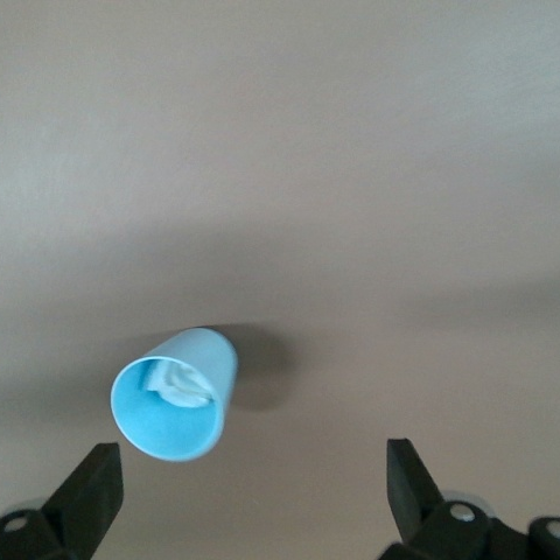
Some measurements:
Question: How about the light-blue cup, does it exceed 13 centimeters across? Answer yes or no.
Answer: No

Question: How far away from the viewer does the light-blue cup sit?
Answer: 33.6 centimeters

